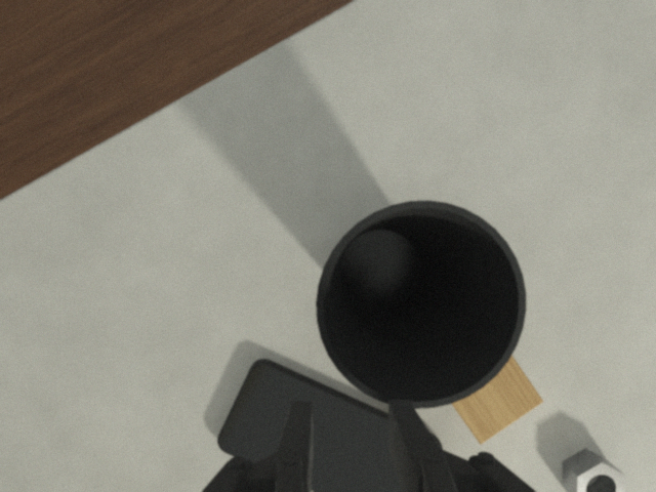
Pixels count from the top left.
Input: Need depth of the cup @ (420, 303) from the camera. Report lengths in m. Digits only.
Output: 0.25
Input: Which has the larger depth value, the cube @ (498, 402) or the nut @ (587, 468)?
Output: nut
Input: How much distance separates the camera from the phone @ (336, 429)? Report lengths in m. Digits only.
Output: 0.27
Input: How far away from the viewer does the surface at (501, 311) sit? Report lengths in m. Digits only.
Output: 0.17
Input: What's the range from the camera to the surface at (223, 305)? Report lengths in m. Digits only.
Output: 0.27
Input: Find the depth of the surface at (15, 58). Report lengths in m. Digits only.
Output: 1.01
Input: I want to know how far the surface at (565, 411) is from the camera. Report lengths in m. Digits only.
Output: 0.28
